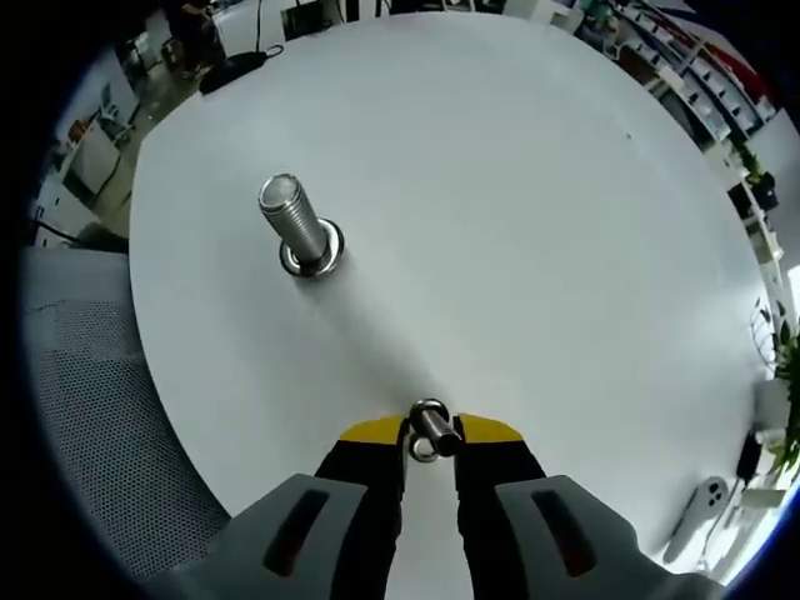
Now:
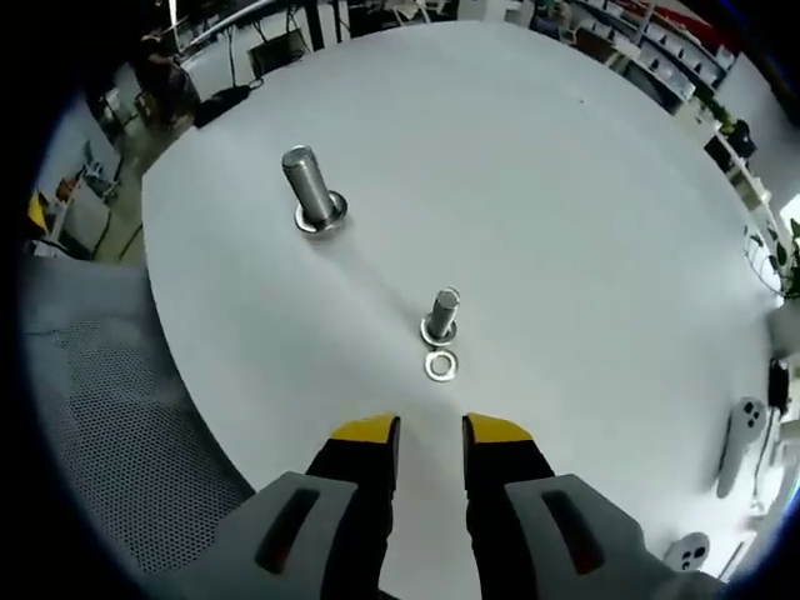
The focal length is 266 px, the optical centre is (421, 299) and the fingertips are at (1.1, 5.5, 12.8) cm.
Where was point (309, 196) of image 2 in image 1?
[296, 240]
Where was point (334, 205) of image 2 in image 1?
[327, 245]
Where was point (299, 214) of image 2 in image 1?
[286, 253]
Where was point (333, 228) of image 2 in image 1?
[325, 271]
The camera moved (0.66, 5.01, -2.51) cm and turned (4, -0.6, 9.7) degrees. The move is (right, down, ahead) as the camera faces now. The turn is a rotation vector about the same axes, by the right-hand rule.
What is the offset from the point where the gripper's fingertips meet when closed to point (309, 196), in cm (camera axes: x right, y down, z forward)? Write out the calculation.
Match in image 1: (296, 240)
Lens distortion: too large to triangulate
Estimated depth ≈ 13.7 cm
Right of the camera ≈ -6.5 cm
Down from the camera ≈ -6.0 cm
Offset = (right, down, depth) - fingertips = (-6.5, -6.0, 13.7) - (1.1, 5.5, 12.8) = (-7.6, -11.5, 0.9) cm
Between the fingers? no
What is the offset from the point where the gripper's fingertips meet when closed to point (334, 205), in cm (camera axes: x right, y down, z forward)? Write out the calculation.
Match in image 1: (327, 245)
Lens distortion: too large to triangulate
Estimated depth ≈ 16.1 cm
Right of the camera ≈ -5.7 cm
Down from the camera ≈ -6.2 cm
Offset = (right, down, depth) - fingertips = (-5.7, -6.2, 16.1) - (1.1, 5.5, 12.8) = (-6.8, -11.7, 3.3) cm
Between the fingers? no
